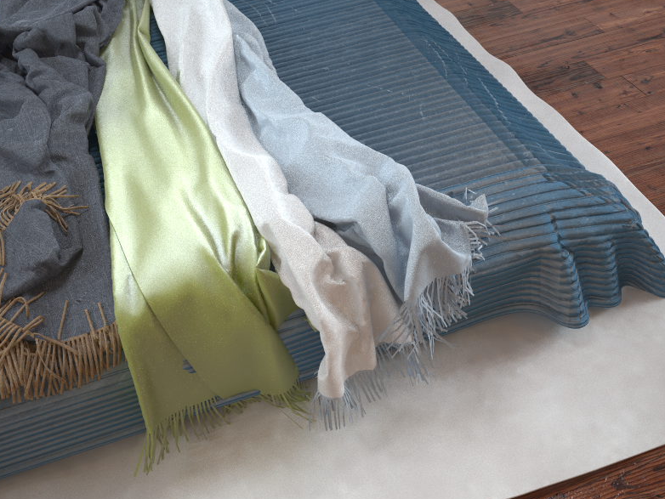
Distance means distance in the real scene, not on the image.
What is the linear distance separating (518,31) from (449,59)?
2.54 ft

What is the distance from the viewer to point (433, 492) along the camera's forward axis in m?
1.42

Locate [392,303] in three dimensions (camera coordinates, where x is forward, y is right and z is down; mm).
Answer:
(1444, 113, 98)

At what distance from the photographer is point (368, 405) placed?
5.15 ft

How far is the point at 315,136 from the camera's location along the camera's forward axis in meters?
1.61

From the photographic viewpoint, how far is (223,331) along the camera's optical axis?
142cm

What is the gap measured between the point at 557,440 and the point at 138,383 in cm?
78

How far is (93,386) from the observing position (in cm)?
142

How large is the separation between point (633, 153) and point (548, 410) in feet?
2.98

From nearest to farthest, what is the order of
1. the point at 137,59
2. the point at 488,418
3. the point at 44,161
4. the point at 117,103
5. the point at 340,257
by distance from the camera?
the point at 340,257 → the point at 488,418 → the point at 44,161 → the point at 117,103 → the point at 137,59

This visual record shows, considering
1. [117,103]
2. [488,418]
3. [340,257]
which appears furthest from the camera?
[117,103]

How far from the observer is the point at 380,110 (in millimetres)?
1823

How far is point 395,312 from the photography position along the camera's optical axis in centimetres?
145

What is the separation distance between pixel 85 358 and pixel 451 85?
1084 millimetres

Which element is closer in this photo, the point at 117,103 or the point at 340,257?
the point at 340,257

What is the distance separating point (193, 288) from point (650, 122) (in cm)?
148

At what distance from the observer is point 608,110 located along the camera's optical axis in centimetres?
223

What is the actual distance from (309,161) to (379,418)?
54 cm

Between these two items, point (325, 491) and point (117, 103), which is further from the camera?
point (117, 103)

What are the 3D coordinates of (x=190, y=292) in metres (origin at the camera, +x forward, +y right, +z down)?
(1.39, -0.26, 0.08)

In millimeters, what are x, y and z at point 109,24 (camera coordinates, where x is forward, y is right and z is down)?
(2116, -663, -663)

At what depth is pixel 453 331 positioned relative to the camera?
162 cm

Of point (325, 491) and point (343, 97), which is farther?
point (343, 97)
